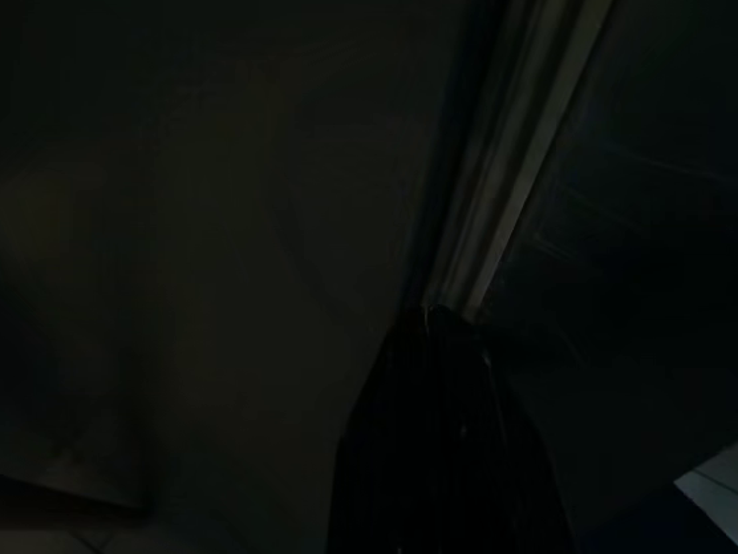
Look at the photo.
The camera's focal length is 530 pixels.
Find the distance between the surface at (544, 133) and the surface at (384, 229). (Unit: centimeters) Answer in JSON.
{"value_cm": 3.6}
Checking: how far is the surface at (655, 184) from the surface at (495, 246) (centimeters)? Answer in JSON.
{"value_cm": 2.6}
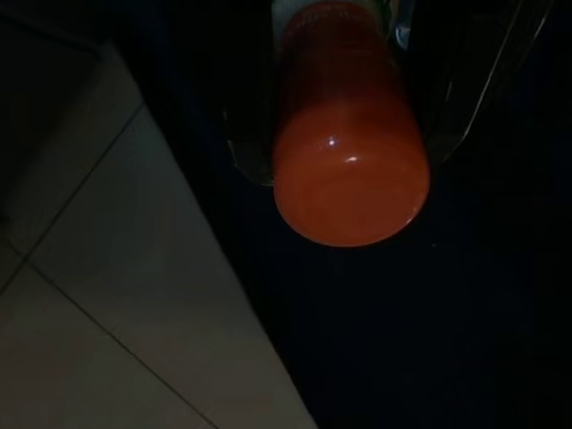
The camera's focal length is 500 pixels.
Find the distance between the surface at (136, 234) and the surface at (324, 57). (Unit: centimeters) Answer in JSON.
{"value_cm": 80.5}
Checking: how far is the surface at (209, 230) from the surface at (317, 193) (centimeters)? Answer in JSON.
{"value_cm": 76.1}
